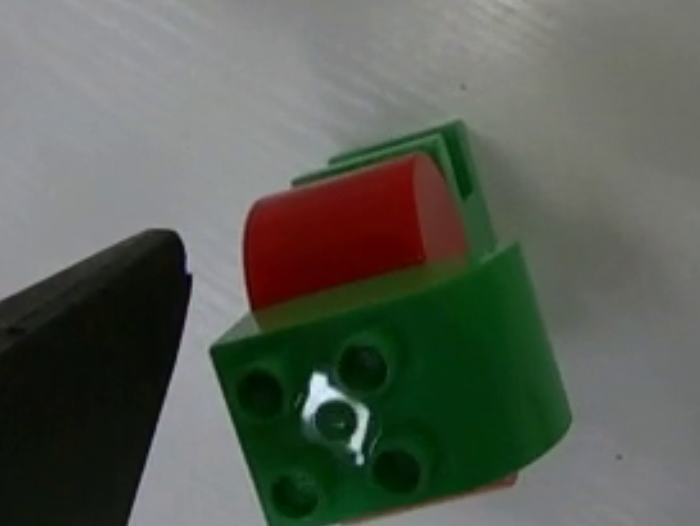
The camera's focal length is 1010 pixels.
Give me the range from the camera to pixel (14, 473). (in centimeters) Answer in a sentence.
From the look of it, pixel (14, 473) is 11.0 cm from the camera.
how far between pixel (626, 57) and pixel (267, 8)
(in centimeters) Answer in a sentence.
The Euclidean distance from pixel (626, 57) to pixel (267, 8) measures 8.5 cm.
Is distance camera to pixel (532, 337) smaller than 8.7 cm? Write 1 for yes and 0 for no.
0
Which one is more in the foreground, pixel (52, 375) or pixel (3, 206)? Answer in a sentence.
Out of pixel (52, 375) and pixel (3, 206), closest to the camera is pixel (52, 375).
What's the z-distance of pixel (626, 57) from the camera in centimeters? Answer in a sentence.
From where the picture was taken, pixel (626, 57) is about 22.1 cm away.
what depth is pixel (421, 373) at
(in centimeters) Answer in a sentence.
The camera's distance to pixel (421, 373) comes out to 14.9 cm.
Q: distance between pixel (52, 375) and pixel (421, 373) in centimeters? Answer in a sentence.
The estimated distance from pixel (421, 373) to pixel (52, 375) is 5.4 cm.
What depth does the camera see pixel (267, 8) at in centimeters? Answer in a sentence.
Pixel (267, 8) appears at a camera distance of 23.9 cm.
